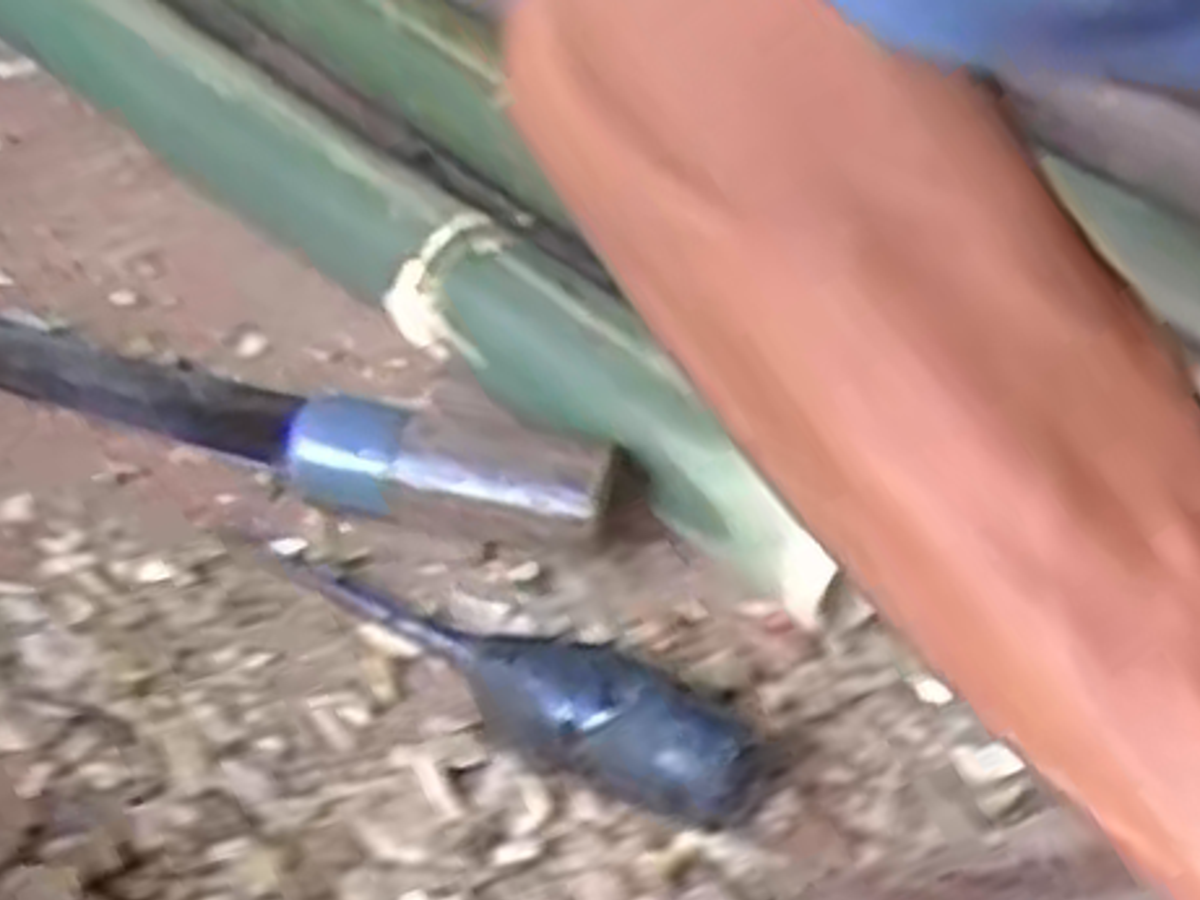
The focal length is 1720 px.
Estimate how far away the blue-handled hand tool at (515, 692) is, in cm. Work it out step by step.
Edge pixels: (226, 538), (767, 756)
Physical size across the line of sight ≈ 17.7 cm
Size in pixels = √((767 − 226)² + (756 − 538)²) = 583 px
Distance from the camera = focal length × physical size ÷ size in pixels = 1720 × 17.7 ÷ 583 = 52.2 cm
